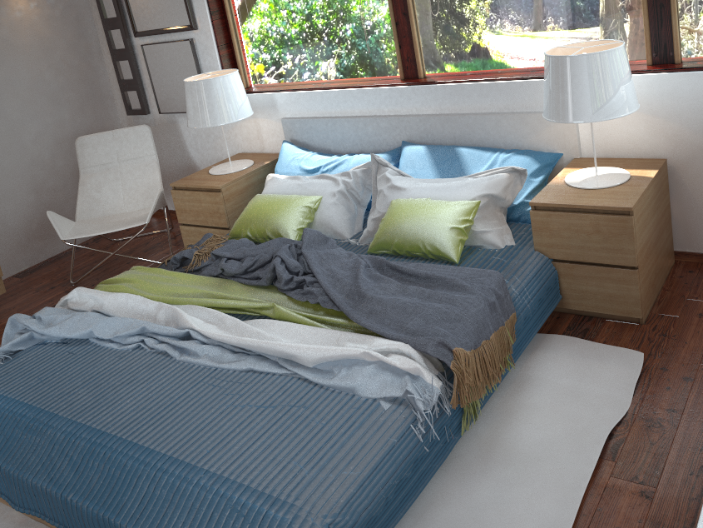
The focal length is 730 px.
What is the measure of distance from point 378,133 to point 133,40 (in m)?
2.10

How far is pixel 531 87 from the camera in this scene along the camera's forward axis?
3470mm

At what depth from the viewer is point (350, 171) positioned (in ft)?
12.4

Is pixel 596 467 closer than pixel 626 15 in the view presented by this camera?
Yes

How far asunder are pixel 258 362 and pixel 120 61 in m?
3.32

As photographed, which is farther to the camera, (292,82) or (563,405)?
(292,82)

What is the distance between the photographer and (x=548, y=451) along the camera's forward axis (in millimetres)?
2436

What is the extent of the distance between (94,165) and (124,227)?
0.73 meters

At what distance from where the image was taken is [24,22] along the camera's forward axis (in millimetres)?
4741

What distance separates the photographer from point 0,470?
2.61 meters

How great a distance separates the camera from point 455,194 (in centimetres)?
329

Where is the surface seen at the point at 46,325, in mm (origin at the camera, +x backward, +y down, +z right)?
(-3182, 245, -1278)

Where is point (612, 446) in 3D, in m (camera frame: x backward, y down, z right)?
(-2.42, 0.57, 0.83)

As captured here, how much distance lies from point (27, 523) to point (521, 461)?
1634 millimetres

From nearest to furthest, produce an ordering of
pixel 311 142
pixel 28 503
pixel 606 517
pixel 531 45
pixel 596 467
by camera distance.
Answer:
1. pixel 606 517
2. pixel 596 467
3. pixel 28 503
4. pixel 531 45
5. pixel 311 142

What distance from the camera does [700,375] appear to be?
105 inches

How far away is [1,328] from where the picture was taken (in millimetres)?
4195

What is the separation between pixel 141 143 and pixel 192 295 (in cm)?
204

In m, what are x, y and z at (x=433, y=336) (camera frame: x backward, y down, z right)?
(-2.41, 0.23, 0.27)

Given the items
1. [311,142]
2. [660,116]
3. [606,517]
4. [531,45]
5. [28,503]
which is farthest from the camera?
[311,142]

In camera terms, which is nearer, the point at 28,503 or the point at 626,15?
the point at 28,503

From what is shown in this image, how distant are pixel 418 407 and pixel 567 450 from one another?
528 mm

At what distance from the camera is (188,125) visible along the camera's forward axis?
4.29m
